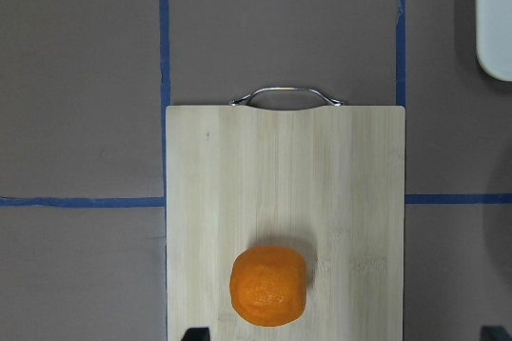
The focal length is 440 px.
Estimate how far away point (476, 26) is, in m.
0.442
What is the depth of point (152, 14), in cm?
45.4
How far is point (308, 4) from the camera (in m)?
0.448
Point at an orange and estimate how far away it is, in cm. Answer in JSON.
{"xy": [269, 273], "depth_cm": 38.6}
